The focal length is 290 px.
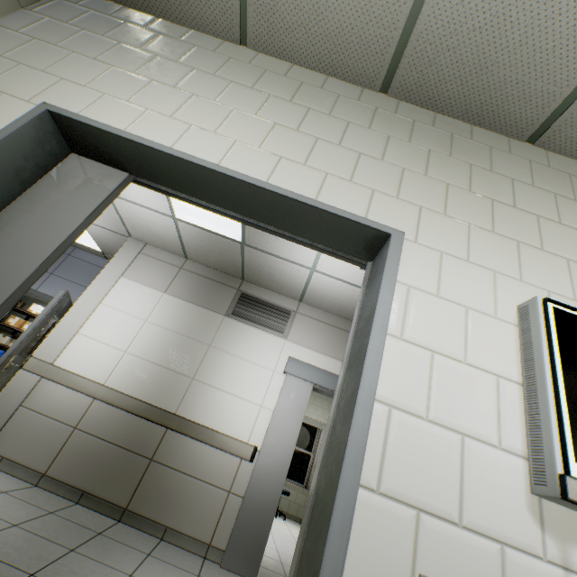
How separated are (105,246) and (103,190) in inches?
184

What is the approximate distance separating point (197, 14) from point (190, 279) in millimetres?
3338

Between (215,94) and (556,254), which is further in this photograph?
(215,94)

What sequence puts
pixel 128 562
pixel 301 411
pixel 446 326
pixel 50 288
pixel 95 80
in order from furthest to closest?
pixel 50 288
pixel 301 411
pixel 128 562
pixel 95 80
pixel 446 326

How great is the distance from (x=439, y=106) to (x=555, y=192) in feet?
2.85

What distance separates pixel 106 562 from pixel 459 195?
363cm

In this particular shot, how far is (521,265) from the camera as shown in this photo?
4.44ft

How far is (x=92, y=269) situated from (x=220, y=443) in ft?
14.7

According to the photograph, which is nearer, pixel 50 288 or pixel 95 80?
pixel 95 80

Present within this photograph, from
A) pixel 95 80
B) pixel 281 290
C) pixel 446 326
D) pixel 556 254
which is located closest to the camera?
pixel 446 326

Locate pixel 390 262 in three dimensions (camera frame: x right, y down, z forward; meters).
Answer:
(0.44, -0.11, 1.24)

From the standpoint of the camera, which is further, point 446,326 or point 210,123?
point 210,123

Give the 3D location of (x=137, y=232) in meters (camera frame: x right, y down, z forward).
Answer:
(-2.40, -0.90, 4.59)

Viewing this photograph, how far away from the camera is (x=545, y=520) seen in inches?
34.0

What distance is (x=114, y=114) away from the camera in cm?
146

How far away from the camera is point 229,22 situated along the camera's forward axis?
1885mm

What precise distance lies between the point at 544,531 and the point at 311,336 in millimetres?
3625

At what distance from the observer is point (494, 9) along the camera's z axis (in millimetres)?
1461

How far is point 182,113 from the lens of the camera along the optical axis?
154cm

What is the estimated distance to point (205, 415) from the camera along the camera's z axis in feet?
12.3

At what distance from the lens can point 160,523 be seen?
125 inches

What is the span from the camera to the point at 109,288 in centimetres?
433

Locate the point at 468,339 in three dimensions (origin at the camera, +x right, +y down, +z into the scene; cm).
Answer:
(70, 20, 112)
